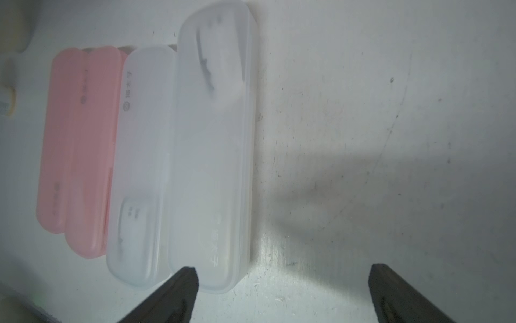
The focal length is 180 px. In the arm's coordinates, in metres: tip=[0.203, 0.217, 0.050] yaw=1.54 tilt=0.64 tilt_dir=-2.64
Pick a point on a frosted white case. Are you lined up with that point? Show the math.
Frosted white case: pixel (138, 216)
Spot straight below the gripper: (291, 245)
Error right in the image ≈ -0.146 m
Error up in the image ≈ 0.011 m
Image right, in the arm's axes = (cos(yaw), sin(yaw)) = (cos(1.54), sin(1.54)) = (0.031, 1.000)
Image up, in the arm's axes = (-sin(yaw), cos(yaw)) = (-1.000, 0.031)
Move = error right * image right + error up * image up = -0.146 * (0.031, 1.000) + 0.011 * (-1.000, 0.031) = (-0.016, -0.146) m
New position = tip + move = (0.203, 0.217) + (-0.016, -0.146) = (0.187, 0.071) m
Distance to move = sqrt((-0.016)^2 + (-0.146)^2) = 0.147 m
Lined up (within 0.02 m)? 0.147 >= 0.02, so no
